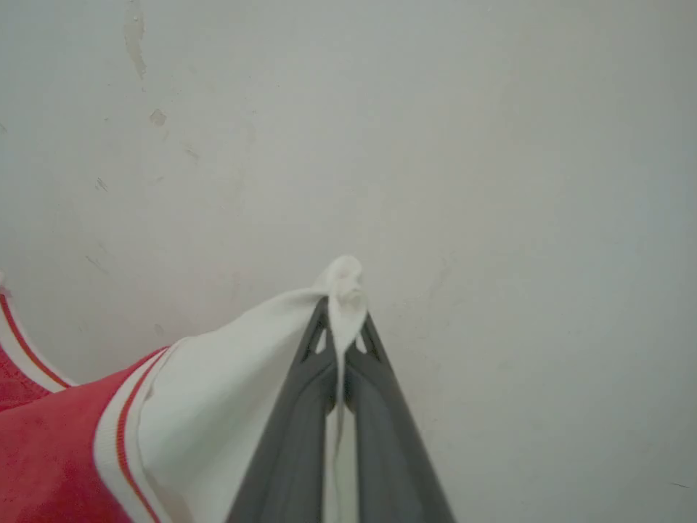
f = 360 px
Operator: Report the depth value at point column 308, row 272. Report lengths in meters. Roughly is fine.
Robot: 0.39 meters
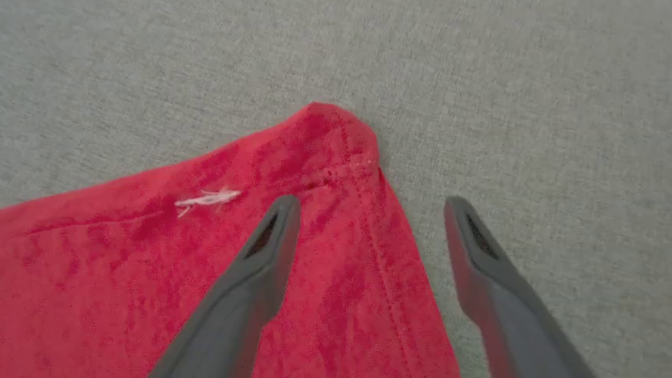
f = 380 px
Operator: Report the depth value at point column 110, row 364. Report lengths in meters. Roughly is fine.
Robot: 0.14 meters
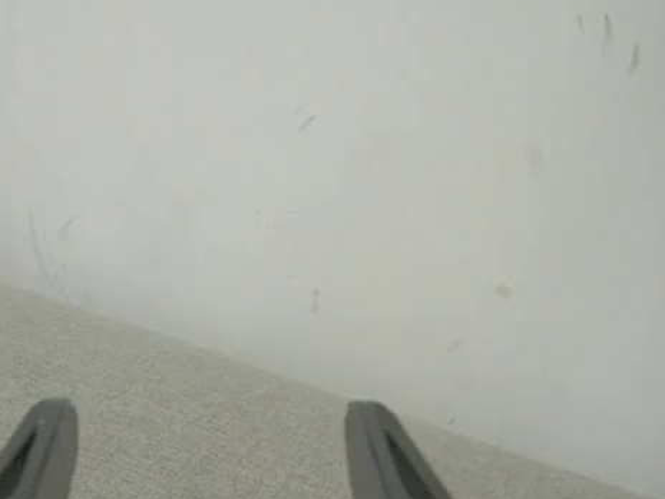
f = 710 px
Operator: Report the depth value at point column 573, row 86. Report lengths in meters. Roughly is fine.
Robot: 0.45 meters
